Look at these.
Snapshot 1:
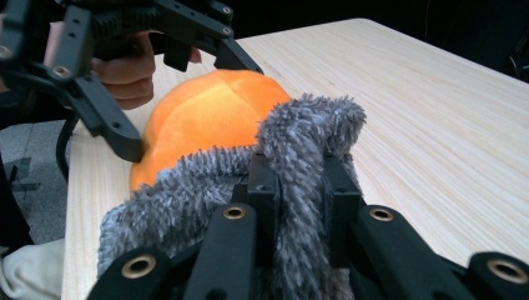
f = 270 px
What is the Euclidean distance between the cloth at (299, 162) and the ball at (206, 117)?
0.062 metres

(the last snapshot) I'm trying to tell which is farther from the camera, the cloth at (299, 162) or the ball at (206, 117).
The ball

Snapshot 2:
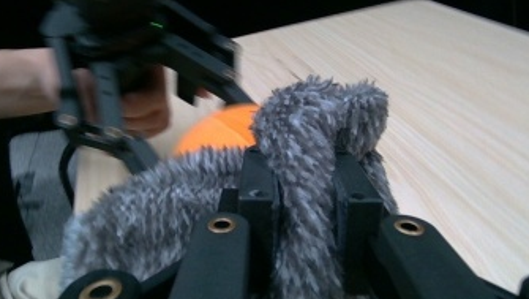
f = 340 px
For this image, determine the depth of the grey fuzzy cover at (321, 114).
0.089 metres

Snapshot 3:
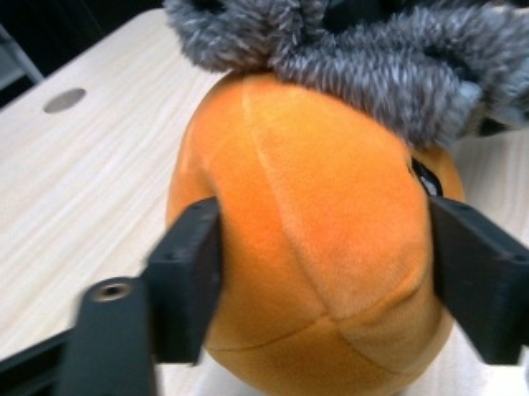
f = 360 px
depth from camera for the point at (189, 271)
0.065 metres

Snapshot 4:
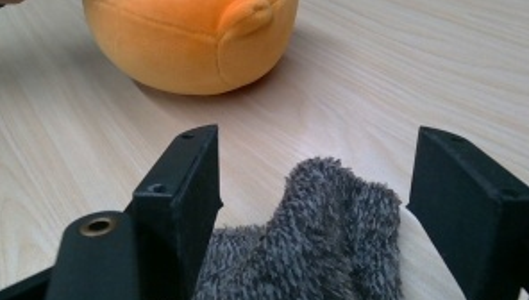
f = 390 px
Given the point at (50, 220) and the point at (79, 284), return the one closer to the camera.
The point at (79, 284)

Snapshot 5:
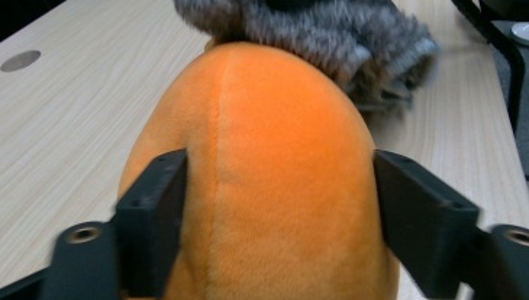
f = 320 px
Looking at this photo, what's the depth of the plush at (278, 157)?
0.082 metres

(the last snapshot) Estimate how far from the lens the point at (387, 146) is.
0.222 metres

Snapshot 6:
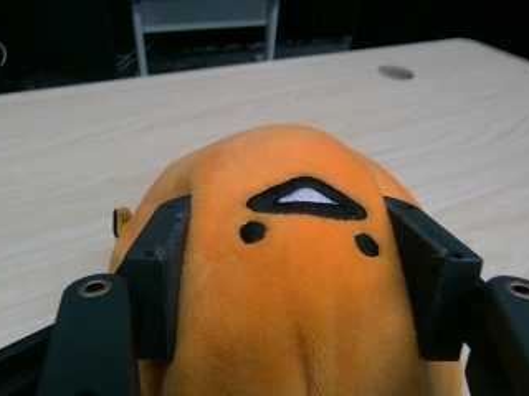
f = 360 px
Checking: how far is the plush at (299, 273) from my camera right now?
0.078 metres

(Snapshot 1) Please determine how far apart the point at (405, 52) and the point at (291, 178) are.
0.505 metres

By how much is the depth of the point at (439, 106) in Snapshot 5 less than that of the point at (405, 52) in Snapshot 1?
0.242 metres

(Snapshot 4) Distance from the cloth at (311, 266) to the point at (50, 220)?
0.170 metres

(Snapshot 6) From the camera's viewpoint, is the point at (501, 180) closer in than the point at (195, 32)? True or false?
True

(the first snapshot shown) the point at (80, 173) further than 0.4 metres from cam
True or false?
False

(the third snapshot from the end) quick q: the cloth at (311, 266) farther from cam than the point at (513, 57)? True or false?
False

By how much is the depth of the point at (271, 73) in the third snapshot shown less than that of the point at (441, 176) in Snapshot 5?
0.100 metres

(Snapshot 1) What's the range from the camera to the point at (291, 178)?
0.082 metres

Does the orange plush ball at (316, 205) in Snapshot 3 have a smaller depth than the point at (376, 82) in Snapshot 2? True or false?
True

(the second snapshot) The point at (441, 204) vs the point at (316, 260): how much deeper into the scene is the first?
0.186 metres

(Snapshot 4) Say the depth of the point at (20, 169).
0.259 metres

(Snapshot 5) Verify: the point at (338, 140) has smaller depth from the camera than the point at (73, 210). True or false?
True

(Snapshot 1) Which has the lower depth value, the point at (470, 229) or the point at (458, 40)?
The point at (470, 229)

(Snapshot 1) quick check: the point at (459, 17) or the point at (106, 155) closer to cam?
The point at (106, 155)

